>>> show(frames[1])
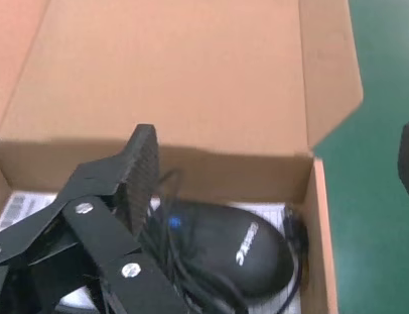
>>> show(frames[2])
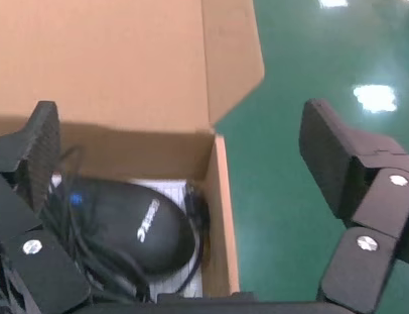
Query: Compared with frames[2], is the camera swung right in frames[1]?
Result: No.
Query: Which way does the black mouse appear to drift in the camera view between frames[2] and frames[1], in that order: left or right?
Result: Right.
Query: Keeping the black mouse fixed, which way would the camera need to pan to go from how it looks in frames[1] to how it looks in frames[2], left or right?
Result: Right.
